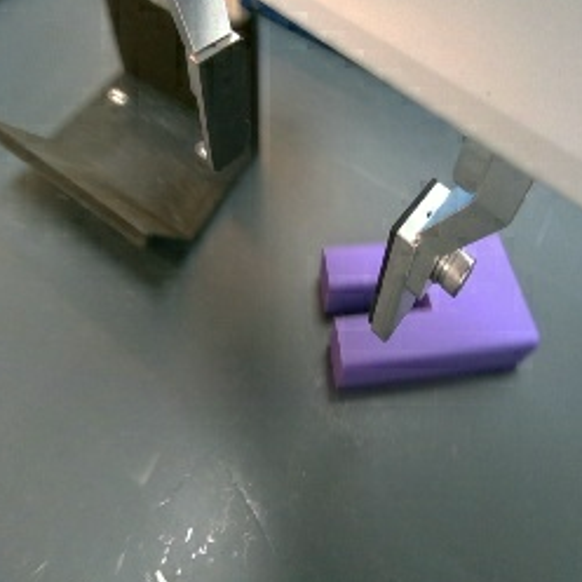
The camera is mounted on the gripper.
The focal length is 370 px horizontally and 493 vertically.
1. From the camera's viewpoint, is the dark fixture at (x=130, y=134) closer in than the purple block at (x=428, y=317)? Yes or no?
no
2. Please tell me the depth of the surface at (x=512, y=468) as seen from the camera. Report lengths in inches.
About 6.9 inches.
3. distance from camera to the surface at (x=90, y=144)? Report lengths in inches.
That's 9.3 inches.
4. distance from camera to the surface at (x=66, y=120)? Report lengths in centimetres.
Looks like 24.4 centimetres.
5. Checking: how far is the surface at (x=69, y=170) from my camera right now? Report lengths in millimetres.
It's 196 millimetres away.
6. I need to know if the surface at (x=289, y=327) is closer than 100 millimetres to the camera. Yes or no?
no
